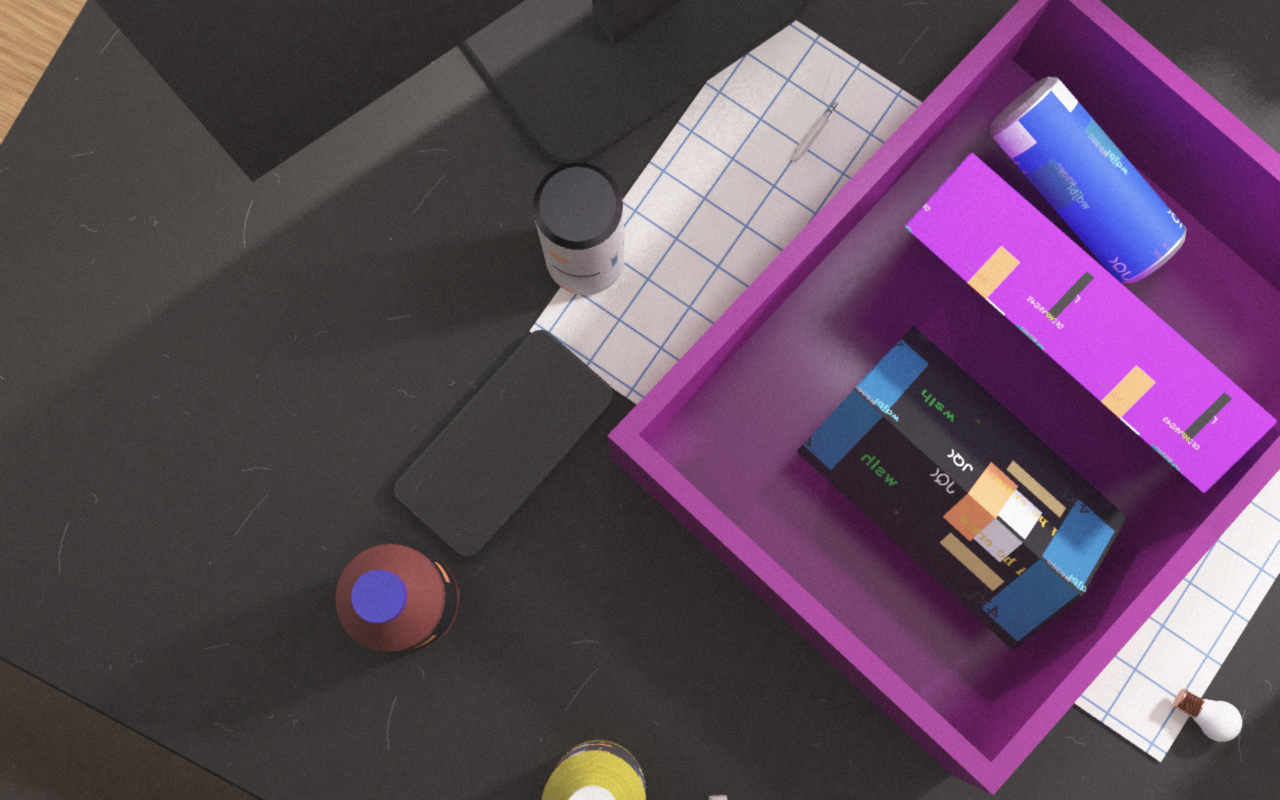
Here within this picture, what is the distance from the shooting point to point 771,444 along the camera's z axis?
1029 millimetres

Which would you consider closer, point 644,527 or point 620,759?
point 620,759

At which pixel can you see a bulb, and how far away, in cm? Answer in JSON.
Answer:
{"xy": [1210, 715], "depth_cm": 98.3}

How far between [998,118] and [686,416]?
0.908 ft

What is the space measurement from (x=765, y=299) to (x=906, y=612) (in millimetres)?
238

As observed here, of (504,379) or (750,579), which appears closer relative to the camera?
(750,579)

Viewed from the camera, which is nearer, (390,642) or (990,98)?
(390,642)

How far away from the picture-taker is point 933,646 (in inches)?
39.78

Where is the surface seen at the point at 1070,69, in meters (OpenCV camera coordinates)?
(0.281, -0.216, 1.018)

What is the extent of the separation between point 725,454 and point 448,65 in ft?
1.076

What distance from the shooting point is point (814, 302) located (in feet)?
3.423

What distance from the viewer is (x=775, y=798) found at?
99.9 cm

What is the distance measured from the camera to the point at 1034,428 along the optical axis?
1.031 m

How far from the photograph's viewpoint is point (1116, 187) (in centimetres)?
96.4

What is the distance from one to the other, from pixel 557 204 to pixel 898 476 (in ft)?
0.854

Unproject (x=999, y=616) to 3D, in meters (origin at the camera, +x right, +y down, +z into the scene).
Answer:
(0.218, 0.131, 0.945)

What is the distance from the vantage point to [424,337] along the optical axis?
1.043 m

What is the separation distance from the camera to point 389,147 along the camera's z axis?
1.062m
